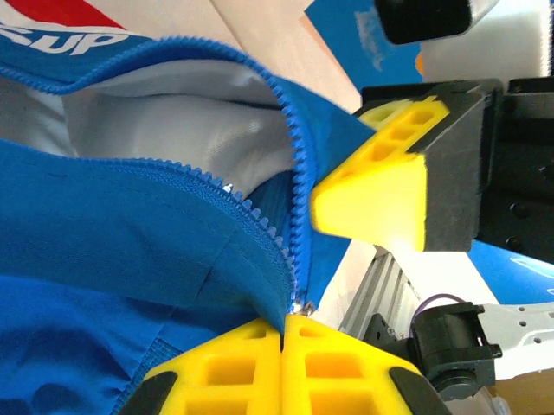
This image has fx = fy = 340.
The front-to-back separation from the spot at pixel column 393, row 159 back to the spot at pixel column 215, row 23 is 0.524 metres.
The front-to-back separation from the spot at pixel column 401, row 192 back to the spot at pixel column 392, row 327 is 0.443 metres.
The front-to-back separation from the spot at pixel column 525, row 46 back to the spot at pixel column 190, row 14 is 0.440 metres.
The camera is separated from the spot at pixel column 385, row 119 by 0.141 metres.
